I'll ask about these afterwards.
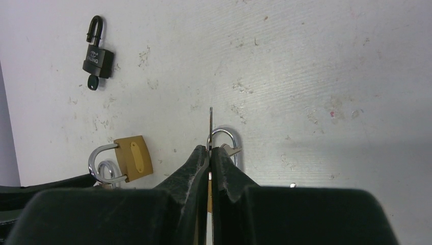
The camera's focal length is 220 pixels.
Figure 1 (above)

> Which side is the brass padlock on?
left
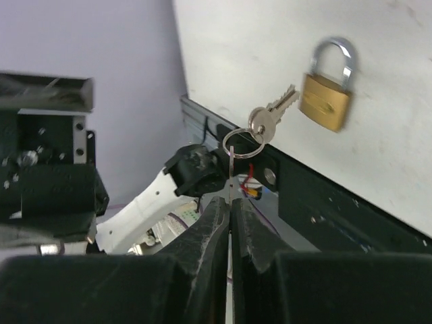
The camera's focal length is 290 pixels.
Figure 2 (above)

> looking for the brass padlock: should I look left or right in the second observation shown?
right
